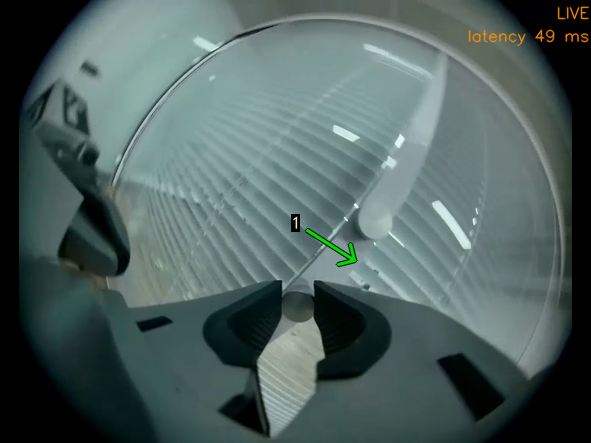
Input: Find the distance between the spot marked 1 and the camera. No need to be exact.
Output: The camera sees the spot marked 1 at a depth of 0.11m.
